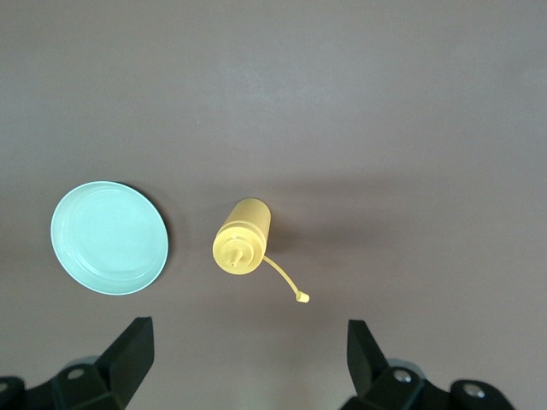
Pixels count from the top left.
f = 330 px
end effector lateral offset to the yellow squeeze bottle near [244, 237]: left by 24 millimetres
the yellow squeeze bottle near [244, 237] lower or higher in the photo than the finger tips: higher
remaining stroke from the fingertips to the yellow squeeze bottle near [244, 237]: 226 millimetres
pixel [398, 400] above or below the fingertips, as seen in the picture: below
